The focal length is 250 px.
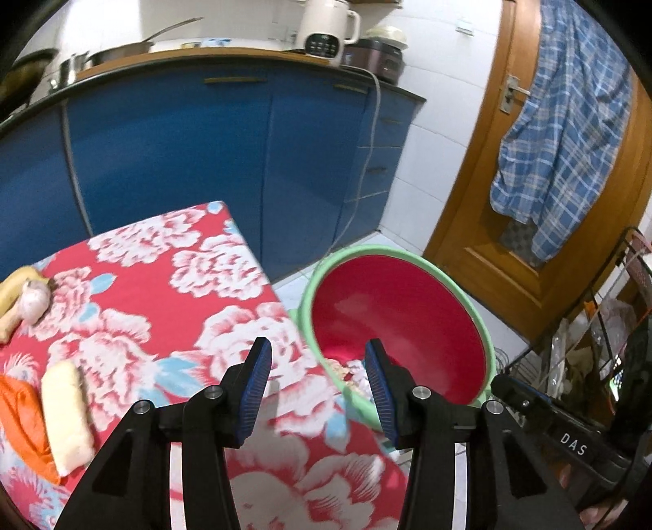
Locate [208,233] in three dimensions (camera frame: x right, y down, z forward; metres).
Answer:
(-0.141, -0.057, 0.293)

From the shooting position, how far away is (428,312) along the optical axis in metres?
0.364

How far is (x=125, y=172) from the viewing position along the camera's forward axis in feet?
1.151

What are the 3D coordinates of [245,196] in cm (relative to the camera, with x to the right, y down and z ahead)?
(-20.1, -21.9, 62.5)

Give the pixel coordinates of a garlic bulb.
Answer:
(34,299)

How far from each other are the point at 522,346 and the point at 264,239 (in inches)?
50.30

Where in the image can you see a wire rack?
(611,338)

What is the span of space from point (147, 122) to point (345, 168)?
67.8 centimetres

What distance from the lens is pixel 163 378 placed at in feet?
0.515

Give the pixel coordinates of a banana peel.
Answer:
(14, 281)

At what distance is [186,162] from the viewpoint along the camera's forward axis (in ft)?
1.461

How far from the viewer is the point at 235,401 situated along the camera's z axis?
0.242 feet

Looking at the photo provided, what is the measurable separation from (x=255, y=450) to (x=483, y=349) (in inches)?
11.04

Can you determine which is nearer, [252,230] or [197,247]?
[197,247]

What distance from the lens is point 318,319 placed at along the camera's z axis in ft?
1.192

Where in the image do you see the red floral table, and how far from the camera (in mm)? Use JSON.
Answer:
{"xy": [171, 297], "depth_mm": 215}

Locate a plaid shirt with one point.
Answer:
(566, 135)

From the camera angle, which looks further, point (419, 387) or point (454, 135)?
point (454, 135)

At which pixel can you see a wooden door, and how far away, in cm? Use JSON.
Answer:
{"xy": [487, 228], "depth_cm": 91.9}

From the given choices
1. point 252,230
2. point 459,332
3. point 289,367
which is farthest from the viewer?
point 252,230

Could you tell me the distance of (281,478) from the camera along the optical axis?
0.408 ft

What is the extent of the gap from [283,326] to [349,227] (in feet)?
3.175

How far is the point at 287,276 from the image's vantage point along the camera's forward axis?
3.287 ft
